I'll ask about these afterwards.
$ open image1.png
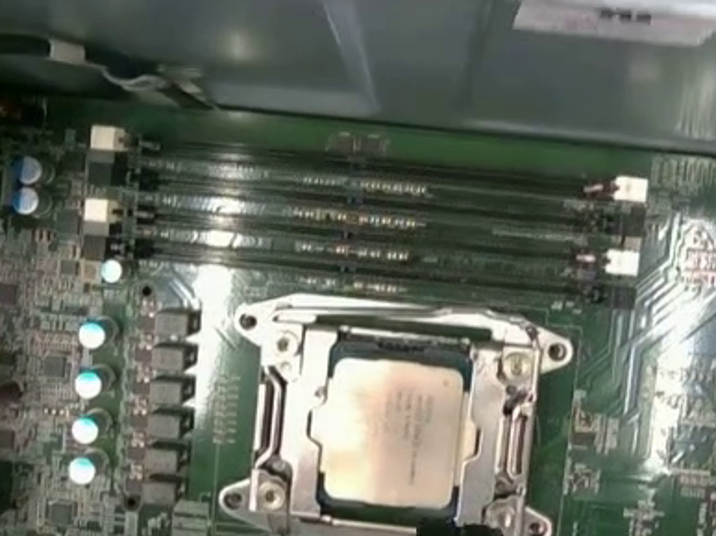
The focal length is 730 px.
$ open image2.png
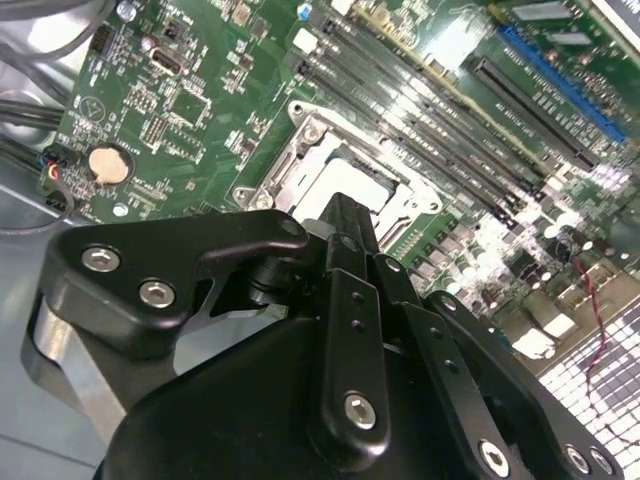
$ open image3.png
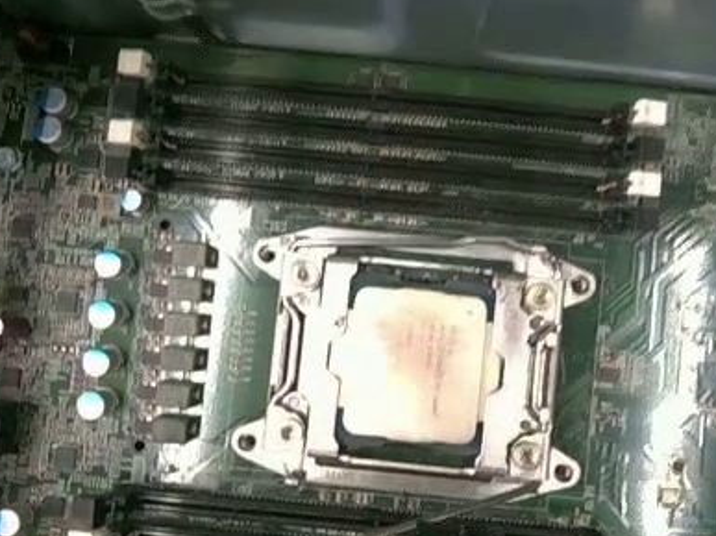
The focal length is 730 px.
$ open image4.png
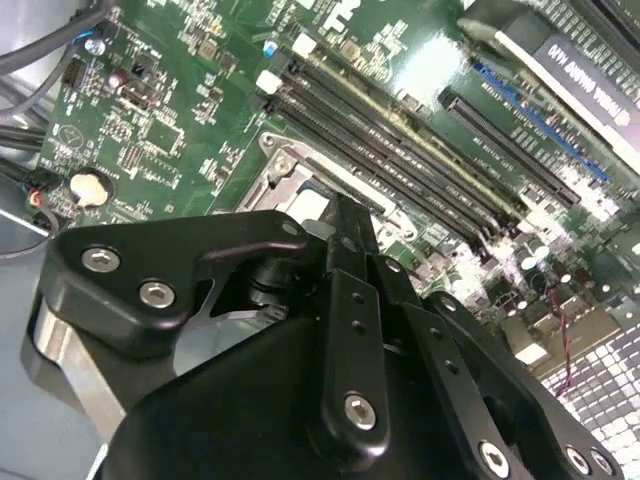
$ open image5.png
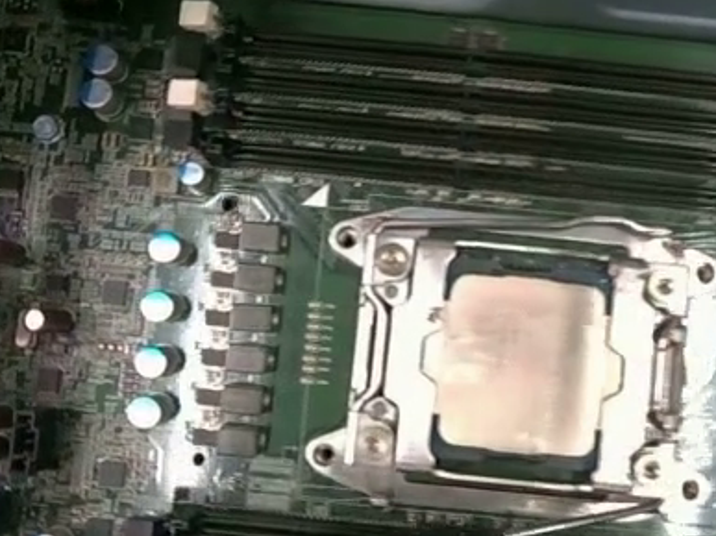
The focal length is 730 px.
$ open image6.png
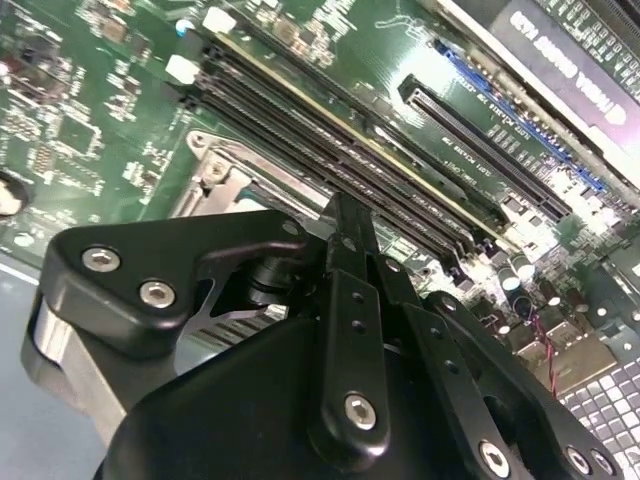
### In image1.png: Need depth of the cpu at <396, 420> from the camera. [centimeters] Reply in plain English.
The cpu at <396, 420> sits about 21.9 cm away.

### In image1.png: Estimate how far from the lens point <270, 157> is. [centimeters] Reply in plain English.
I'd say 22.6 cm.

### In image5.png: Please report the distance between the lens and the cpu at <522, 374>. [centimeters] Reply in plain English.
18.1 cm or so.

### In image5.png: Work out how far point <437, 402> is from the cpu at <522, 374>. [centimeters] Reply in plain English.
About 2.3 cm.

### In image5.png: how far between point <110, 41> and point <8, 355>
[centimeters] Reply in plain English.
Best guess: 8.8 cm.

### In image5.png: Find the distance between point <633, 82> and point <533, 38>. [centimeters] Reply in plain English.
It's about 2.9 cm.

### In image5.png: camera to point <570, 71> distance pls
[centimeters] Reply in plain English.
The depth is 19.3 cm.

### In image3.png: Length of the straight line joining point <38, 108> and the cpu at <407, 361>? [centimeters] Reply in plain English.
Close to 13.9 cm.

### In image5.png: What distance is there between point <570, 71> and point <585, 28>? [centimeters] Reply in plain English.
Approximately 1.4 cm.

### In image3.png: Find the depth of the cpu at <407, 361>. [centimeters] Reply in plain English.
Maybe 21.3 cm.

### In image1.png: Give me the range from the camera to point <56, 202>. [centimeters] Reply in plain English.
Looks like 23.3 cm.

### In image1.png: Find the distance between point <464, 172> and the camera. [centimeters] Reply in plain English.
22.0 cm or so.

